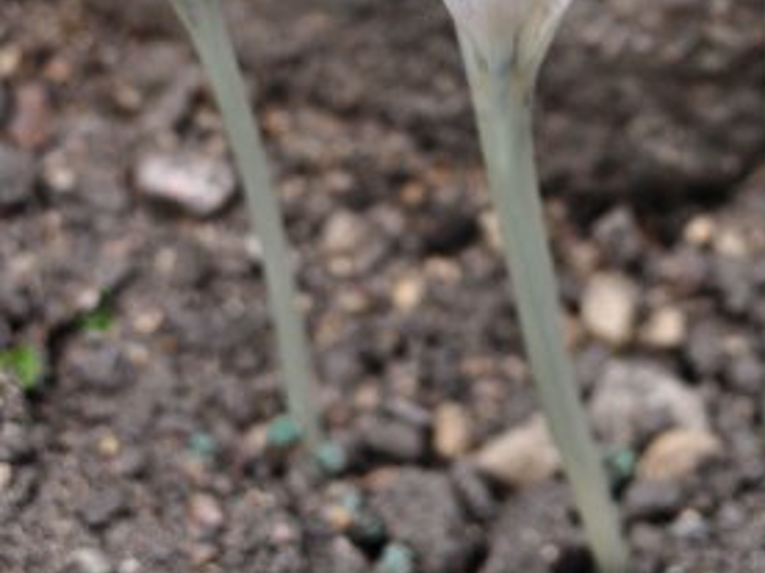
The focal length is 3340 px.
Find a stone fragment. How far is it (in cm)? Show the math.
Pixel: (644, 402)
Opposite edges: (591, 399), (705, 408)
Size in pixels = sqrt((705 - 591)**2 + (408 - 399)**2) = 114 px
Actual size ~ 1.7 cm
Depth = focal length * actual size / size in pixels = 3340 * 1.7 / 114 = 49.8 cm
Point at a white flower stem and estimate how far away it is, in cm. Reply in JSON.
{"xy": [544, 300], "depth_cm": 42.9}
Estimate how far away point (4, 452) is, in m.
0.447
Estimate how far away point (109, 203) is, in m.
0.501
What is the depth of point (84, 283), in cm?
48.7
